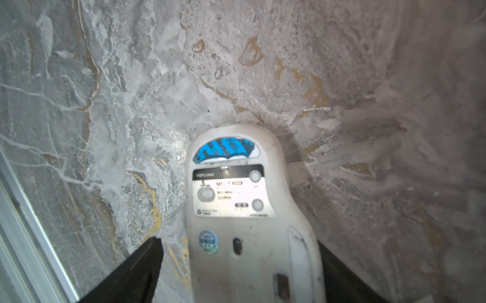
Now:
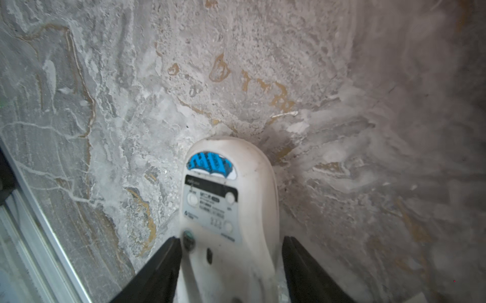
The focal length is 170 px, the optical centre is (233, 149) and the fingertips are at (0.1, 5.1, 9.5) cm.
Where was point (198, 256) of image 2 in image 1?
[223, 252]
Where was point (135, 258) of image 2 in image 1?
[133, 249]
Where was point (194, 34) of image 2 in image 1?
[226, 11]
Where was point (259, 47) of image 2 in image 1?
[297, 35]
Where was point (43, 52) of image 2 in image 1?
[39, 5]
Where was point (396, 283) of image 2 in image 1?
[407, 285]
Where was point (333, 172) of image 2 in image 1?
[359, 173]
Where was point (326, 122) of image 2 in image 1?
[358, 122]
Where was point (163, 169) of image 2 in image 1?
[176, 154]
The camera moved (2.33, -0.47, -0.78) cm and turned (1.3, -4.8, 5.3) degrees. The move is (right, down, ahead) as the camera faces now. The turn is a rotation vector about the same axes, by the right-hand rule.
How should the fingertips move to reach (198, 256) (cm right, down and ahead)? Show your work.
Match in image 1: (223, 252)
Lens distortion: small
Corrected for the turn = (223, 252) rotated by (-1.3, 4.8, -5.3) degrees = (247, 257)
Parallax in x = 247 - 198 = 49 px
Pixels from centre = 247 - 233 = 14 px
Depth = (focal length * move right - pixels from centre * move ahead) / parallax = (170 * 2.33 - 14 * (-0.78)) / 49 = (396.1 - (-10.92)) / 49 = 407.02 / 49 = 8.3 cm
Right of the camera: about -1.7 cm
Down from the camera: about 4.9 cm
Offset = (right, down, depth) - fingertips = (-1.7, 4.9, 8.3) - (0.1, 5.1, 9.5) = (-1.8, -0.2, -1.2) cm
If I closed now, would that point be between the fingertips? yes
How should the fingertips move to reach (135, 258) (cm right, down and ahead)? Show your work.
Match in image 1: (133, 249)
Lens distortion: small
Corrected for the turn = (133, 249) rotated by (-1.3, 4.8, -5.3) degrees = (159, 258)
Parallax in x = 159 - 135 = 24 px
Pixels from centre = 159 - 233 = -74 px
Depth = (focal length * move right - pixels from centre * move ahead) / parallax = (170 * 2.33 - (-74) * (-0.78)) / 24 = (396.1 - 57.72) / 24 = 338.38 / 24 = 14.1 cm
Right of the camera: about -8.1 cm
Down from the camera: about 8.5 cm
Offset = (right, down, depth) - fingertips = (-8.1, 8.5, 14.1) - (0.1, 5.1, 9.5) = (-8.2, 3.4, 4.6) cm
If I closed now, would that point be between the fingertips? no
